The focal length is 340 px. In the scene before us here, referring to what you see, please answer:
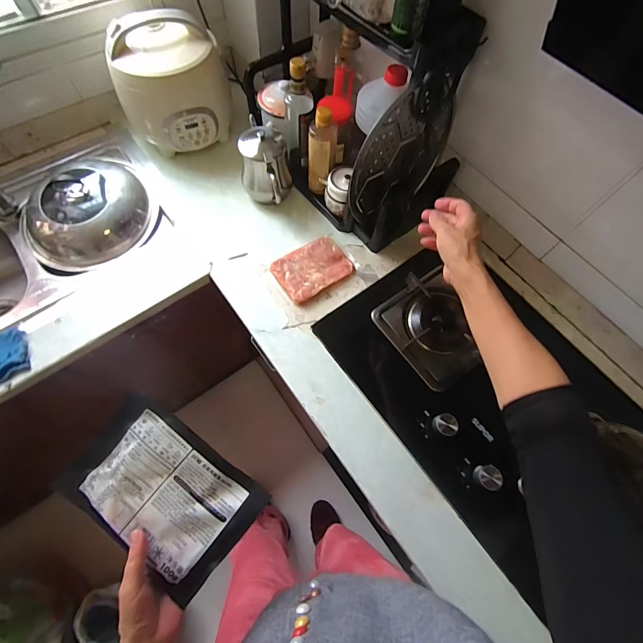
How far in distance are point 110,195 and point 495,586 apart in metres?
1.16

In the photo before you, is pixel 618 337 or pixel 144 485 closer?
pixel 144 485

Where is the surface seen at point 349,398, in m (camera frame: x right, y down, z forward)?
(0.053, 0.148, 0.649)

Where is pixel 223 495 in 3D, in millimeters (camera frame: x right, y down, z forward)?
(-122, 217, 421)

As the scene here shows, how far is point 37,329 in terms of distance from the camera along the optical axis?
2.231 feet

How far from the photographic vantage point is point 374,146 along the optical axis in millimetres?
591

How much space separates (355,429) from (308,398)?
10.5cm

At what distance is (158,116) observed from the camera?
79.2cm

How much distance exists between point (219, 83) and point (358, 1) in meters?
0.39

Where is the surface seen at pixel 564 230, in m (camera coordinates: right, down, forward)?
(0.458, -0.172, 0.635)

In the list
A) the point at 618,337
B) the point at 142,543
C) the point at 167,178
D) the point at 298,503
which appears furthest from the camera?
the point at 298,503

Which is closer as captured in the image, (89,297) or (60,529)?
(89,297)

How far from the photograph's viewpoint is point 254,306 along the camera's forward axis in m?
0.72

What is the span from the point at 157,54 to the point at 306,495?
136.9 cm

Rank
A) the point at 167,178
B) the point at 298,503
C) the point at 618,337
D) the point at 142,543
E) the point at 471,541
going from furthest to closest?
the point at 298,503
the point at 167,178
the point at 618,337
the point at 471,541
the point at 142,543

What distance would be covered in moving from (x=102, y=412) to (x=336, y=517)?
885mm

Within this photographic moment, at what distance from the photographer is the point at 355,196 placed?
2.132 ft

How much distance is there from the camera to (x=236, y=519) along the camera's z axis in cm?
41.2

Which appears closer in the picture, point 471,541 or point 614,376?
point 471,541

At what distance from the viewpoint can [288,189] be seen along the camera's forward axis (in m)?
0.83

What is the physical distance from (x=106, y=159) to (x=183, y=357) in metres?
0.66

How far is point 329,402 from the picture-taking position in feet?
2.13

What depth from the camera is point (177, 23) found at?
74.6 cm
